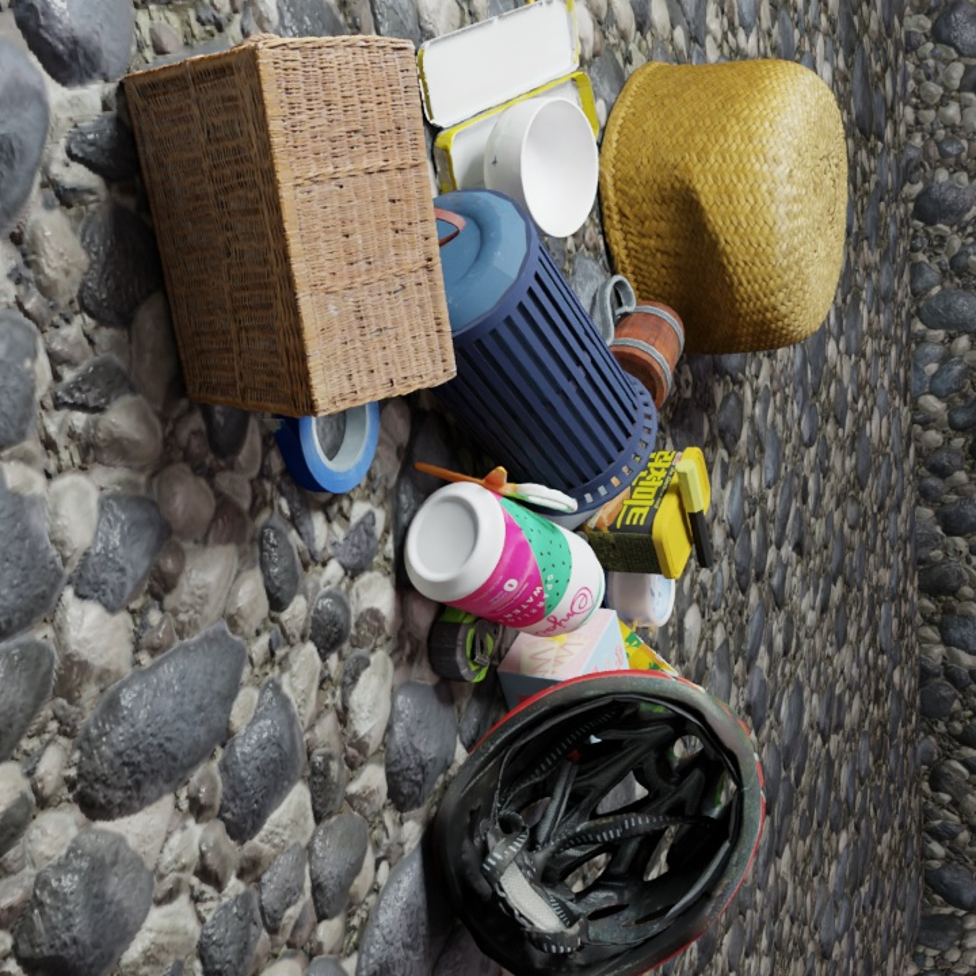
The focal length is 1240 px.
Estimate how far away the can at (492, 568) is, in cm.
94.4
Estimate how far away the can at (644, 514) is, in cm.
119.7
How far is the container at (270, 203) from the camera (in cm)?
67.7
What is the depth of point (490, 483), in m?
0.92
